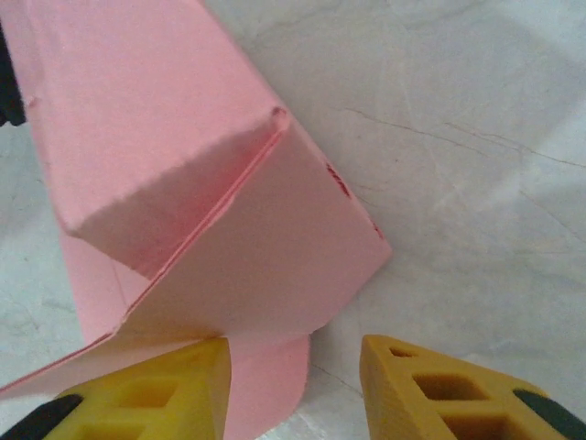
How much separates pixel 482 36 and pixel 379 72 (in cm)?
4.4

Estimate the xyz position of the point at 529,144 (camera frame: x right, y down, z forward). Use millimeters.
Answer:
(92, -29, 136)

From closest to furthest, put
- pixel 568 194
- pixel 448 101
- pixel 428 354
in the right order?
pixel 428 354, pixel 568 194, pixel 448 101

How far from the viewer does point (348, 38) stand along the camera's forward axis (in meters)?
0.18

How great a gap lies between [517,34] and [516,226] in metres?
0.08

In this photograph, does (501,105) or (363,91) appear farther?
(363,91)

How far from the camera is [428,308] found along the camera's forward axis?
143 mm

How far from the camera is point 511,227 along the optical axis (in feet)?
0.44

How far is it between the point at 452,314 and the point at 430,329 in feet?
0.03

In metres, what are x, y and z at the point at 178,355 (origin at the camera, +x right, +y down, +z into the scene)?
(-0.025, 0.030, 0.080)

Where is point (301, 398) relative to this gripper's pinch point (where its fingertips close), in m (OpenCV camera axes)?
(0.004, 0.044, 0.067)

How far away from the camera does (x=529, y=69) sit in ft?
0.46

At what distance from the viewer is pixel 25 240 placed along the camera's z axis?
0.28 m

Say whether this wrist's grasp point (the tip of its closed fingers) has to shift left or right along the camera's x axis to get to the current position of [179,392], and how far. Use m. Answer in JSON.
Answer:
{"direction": "left", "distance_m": 0.021}

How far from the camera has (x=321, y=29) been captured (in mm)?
185

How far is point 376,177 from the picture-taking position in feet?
0.53

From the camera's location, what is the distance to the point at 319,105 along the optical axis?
0.18 metres

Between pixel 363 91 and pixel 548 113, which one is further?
pixel 363 91

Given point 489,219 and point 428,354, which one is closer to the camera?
point 428,354

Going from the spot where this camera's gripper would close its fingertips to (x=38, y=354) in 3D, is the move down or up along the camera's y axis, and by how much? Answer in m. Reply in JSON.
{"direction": "down", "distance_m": 0.058}

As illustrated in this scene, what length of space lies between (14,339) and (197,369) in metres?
0.28

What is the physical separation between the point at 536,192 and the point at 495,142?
0.080 ft

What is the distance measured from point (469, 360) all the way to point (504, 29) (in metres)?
0.13

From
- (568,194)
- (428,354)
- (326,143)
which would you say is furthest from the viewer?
(326,143)

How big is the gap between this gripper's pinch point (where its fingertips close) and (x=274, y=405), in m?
0.08

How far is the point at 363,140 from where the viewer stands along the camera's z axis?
166 mm

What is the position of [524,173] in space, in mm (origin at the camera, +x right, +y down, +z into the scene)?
(89, -18, 135)
